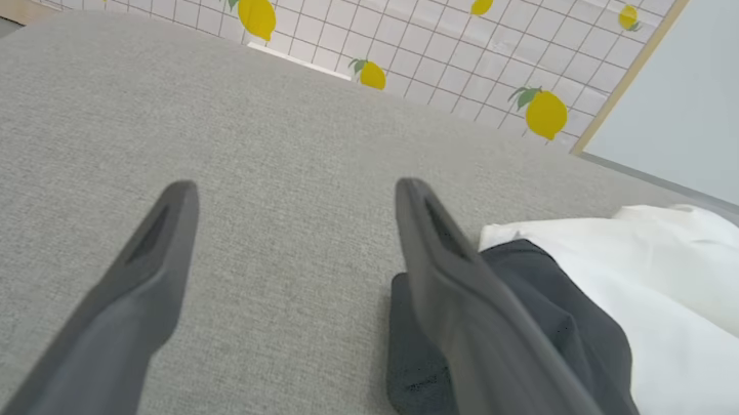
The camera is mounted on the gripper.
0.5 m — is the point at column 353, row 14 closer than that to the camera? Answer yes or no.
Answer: No
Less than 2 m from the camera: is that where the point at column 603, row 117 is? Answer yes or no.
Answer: Yes
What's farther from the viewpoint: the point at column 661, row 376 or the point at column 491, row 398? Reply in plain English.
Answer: It would be the point at column 661, row 376.
